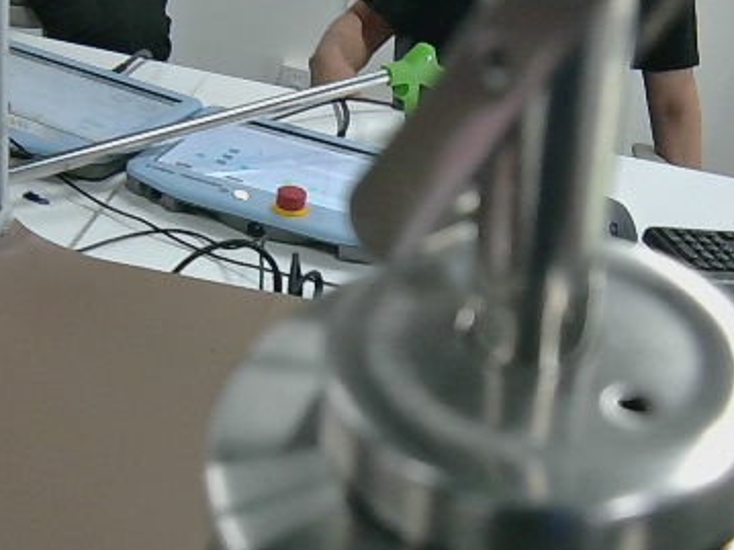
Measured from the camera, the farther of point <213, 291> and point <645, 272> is point <213, 291>.
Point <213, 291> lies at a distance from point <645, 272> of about 0.490 m.
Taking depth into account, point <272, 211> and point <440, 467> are 0.772 m apart.
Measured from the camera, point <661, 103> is 1.622 m away.
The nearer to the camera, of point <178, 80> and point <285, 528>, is point <285, 528>.
